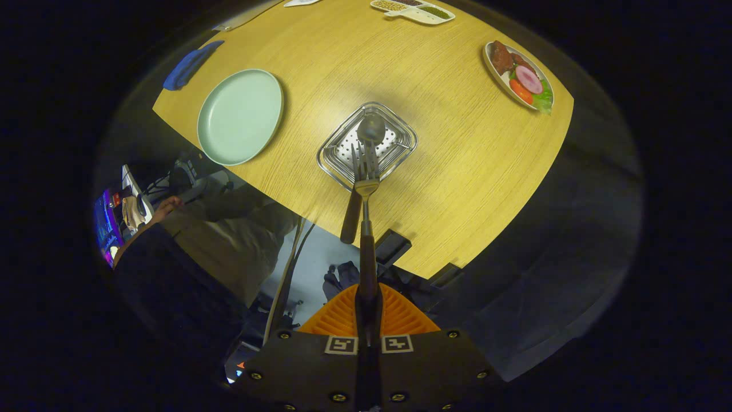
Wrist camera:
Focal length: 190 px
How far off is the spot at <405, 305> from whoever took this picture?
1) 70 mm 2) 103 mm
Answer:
2) 103 mm
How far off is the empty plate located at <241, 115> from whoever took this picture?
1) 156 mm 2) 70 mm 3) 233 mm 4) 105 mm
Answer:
3) 233 mm
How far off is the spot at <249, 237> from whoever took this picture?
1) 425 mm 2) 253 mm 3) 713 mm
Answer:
1) 425 mm
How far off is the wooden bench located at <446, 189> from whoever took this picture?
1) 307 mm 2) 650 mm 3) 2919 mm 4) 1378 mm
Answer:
1) 307 mm
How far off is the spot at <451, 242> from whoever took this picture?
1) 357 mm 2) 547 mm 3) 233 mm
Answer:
1) 357 mm
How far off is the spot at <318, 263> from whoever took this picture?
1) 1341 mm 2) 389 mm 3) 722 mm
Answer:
1) 1341 mm
